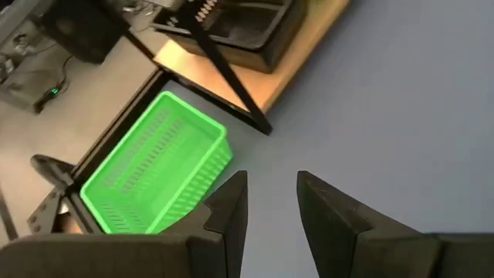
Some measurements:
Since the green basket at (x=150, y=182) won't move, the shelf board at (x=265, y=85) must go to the left in the image to meet it.
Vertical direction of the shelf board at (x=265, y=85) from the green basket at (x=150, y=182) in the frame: up
